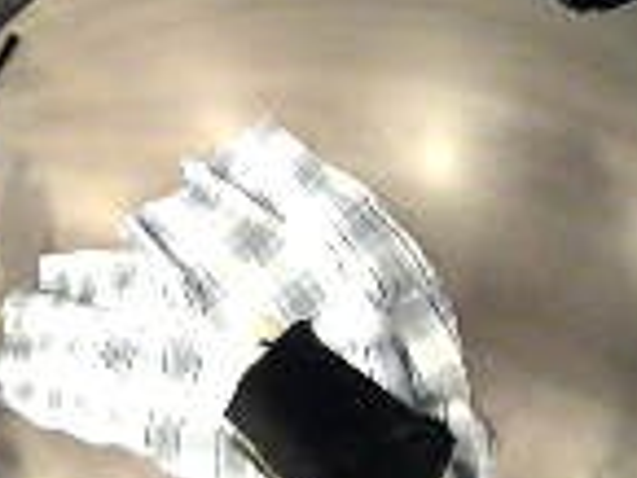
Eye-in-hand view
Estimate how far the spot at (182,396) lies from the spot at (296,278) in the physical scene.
5.4 inches

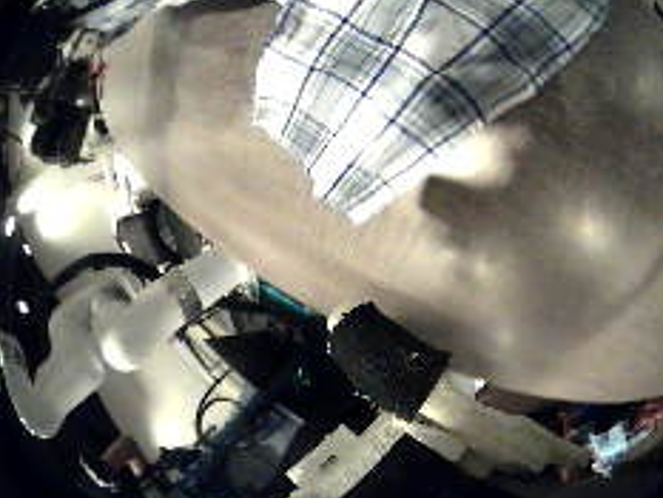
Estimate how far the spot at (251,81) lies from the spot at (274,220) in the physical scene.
5.0 inches

